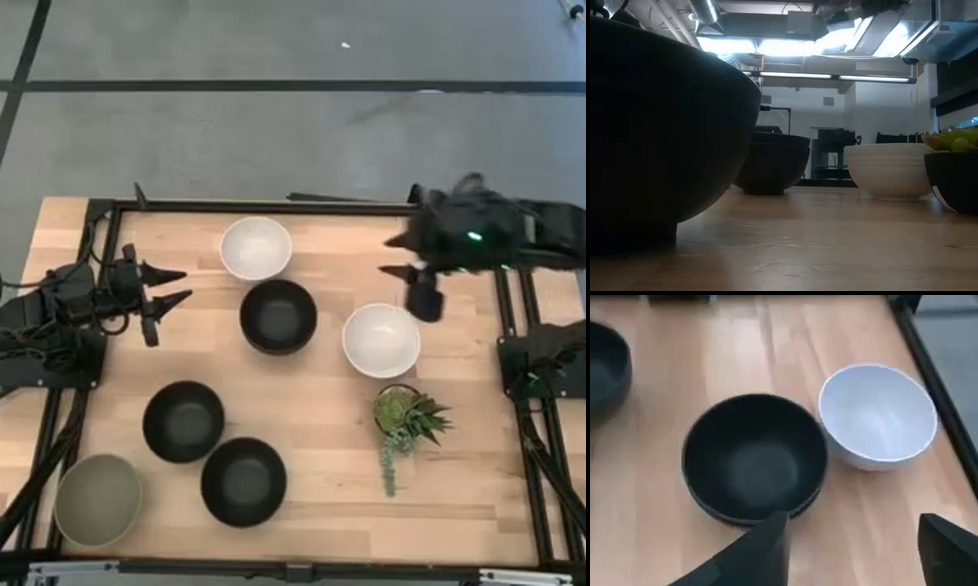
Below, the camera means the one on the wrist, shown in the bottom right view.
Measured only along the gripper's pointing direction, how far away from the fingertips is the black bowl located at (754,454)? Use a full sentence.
Along the tool axis, the black bowl located at (754,454) sits beyond the tool tip by 32.4 cm.

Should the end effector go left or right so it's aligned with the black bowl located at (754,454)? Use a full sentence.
In this image, the black bowl located at (754,454) sits on the gripper's left.

